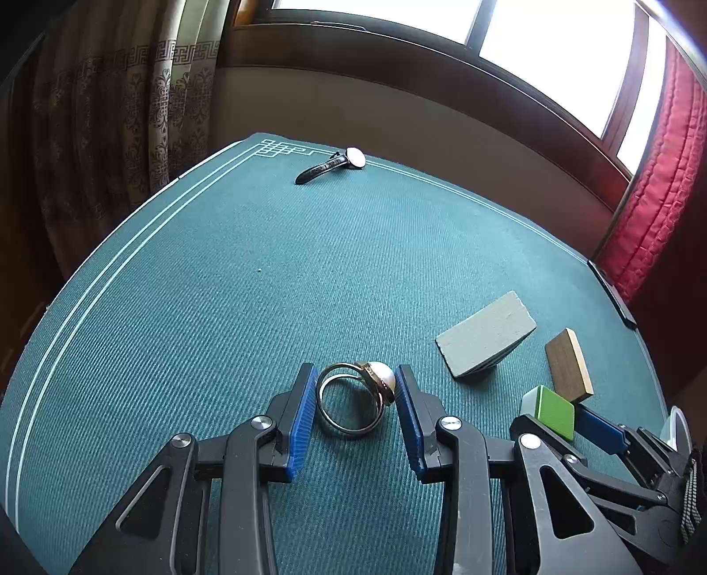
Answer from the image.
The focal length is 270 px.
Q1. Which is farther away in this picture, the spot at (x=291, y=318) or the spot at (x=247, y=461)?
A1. the spot at (x=291, y=318)

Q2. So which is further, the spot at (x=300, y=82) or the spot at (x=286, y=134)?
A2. the spot at (x=286, y=134)

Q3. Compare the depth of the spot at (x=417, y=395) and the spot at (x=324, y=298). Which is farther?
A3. the spot at (x=324, y=298)

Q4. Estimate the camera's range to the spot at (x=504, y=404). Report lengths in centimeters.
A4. 14.3cm

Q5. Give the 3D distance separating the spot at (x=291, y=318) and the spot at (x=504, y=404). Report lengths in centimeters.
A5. 14.1cm

